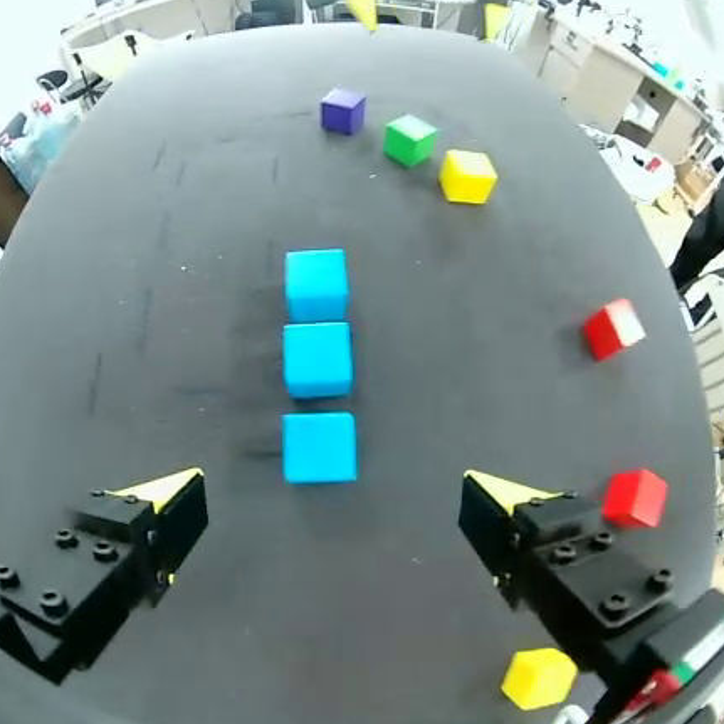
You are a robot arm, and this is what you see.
Operator: After turning the printed photo 360 degrees, which side of the purple cube at column 343, row 104 is the yellow cube at column 467, row 175 on, right or left?
Robot: Right.
Operator: With two side-by-side cameras at this spot, which would have the bigger pixel offset between views: the small green cube at column 410, row 138 or the blue cube at column 321, row 439?
Robot: The blue cube.
Operator: Which would a vertical shutter slit moving right-to-left across the frame expose first, the yellow cube at column 467, row 175 or the blue cube at column 321, row 439?
Robot: The yellow cube.
